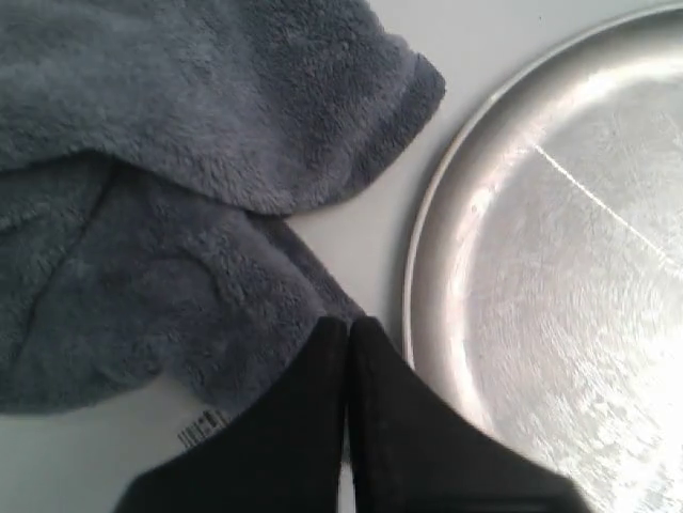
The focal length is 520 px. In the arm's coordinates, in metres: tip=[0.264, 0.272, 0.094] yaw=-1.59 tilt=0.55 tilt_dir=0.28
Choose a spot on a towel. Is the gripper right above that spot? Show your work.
Towel: pixel (159, 160)
Spot straight below the gripper: (384, 356)
Offset right in the picture ~ -0.069 m
Offset up in the picture ~ 0.066 m
Picture right, in the arm's axes = (cos(yaw), sin(yaw)) = (cos(-1.59), sin(-1.59)) = (-0.019, -1.000)
Picture up, in the arm's axes = (-sin(yaw), cos(yaw)) = (1.000, -0.019)
Move = offset right * picture right + offset up * picture up = -0.069 * (-0.019, -1.000) + 0.066 * (1.000, -0.019) = (0.067, 0.068) m
New position = tip + move = (0.264, 0.272) + (0.067, 0.068) = (0.331, 0.340) m
Length of the move = sqrt(0.067**2 + 0.068**2) = 0.095 m
Lined up (within 0.02 m)? 0.095 >= 0.02, so no
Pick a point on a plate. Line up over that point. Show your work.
Plate: pixel (555, 266)
Spot straight below the gripper: (384, 356)
Offset right in the picture ~ 0.071 m
Offset up in the picture ~ 0.038 m
Picture right, in the arm's axes = (cos(yaw), sin(yaw)) = (cos(-1.59), sin(-1.59)) = (-0.019, -1.000)
Picture up, in the arm's axes = (-sin(yaw), cos(yaw)) = (1.000, -0.019)
Move = offset right * picture right + offset up * picture up = 0.071 * (-0.019, -1.000) + 0.038 * (1.000, -0.019) = (0.037, -0.072) m
New position = tip + move = (0.264, 0.272) + (0.037, -0.072) = (0.301, 0.200) m
Length of the move = sqrt(0.037**2 + (-0.072)**2) = 0.081 m
Already lined up (within 0.02 m)? 0.081 >= 0.02, so no
